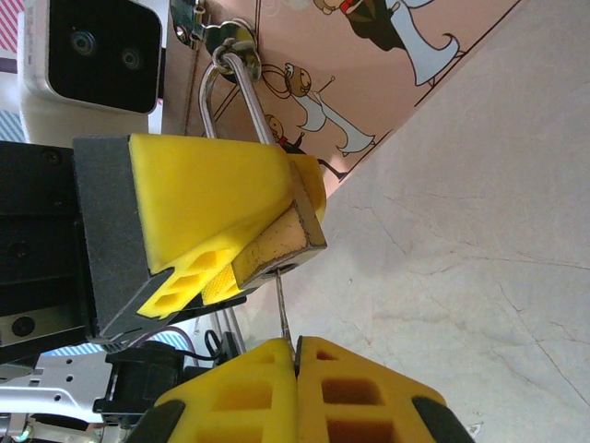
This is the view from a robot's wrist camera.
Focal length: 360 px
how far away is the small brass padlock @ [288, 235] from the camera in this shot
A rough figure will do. Looks like 9 centimeters.
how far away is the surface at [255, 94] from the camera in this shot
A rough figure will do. Looks like 11 centimeters.
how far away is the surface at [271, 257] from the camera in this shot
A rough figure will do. Looks like 9 centimeters.
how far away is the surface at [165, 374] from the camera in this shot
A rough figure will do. Looks like 40 centimeters.
